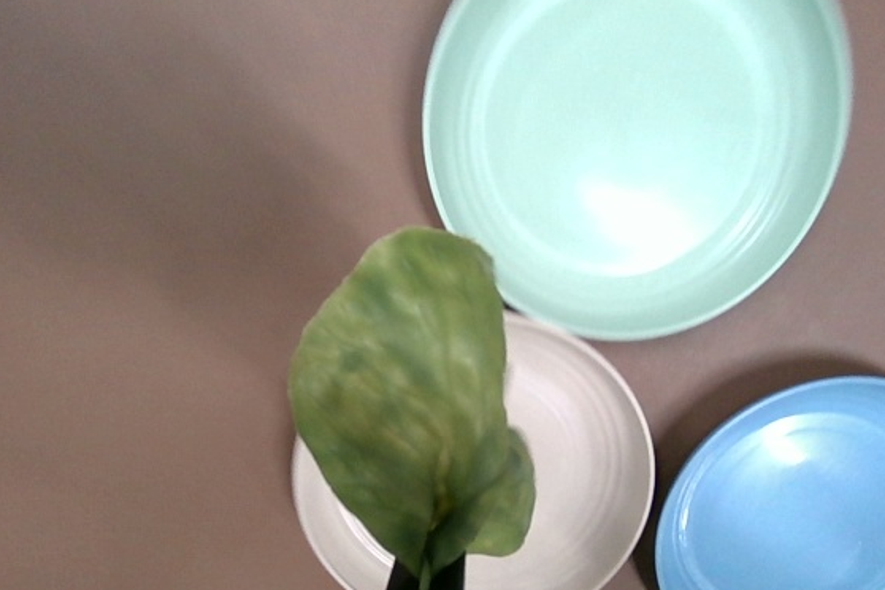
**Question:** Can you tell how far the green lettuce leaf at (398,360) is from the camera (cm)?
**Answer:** About 12.6 cm.

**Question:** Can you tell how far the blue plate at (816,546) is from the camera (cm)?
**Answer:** About 37.5 cm.

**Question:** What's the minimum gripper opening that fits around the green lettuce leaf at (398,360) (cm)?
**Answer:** About 4.6 cm.

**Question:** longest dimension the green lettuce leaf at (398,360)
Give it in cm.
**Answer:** About 7.2 cm.

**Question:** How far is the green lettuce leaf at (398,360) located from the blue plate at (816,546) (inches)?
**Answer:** About 14.0 in.

